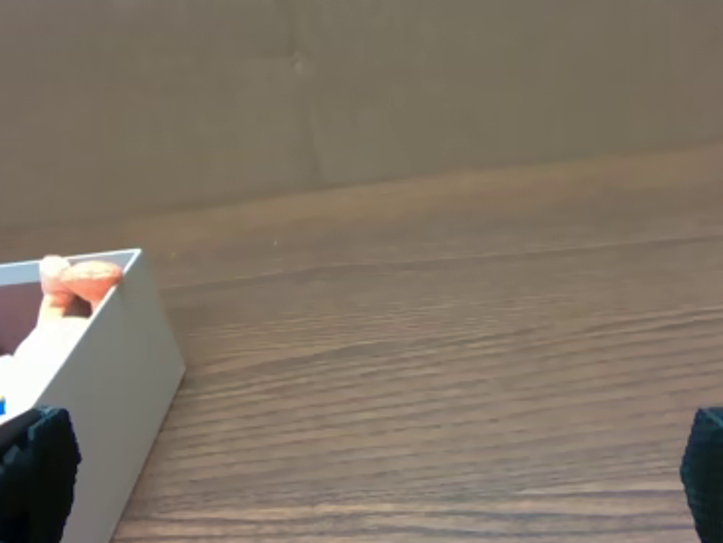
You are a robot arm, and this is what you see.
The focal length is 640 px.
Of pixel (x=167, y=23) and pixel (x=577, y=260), pixel (x=577, y=260) is lower.
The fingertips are 185 millimeters off the table.
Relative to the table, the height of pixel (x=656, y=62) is 85 millimeters.
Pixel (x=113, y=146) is 76 millimeters above the table.
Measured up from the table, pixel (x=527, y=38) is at 123 millimeters.
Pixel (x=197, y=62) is 144 millimeters above the table.
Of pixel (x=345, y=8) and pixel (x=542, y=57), pixel (x=345, y=8) is higher.
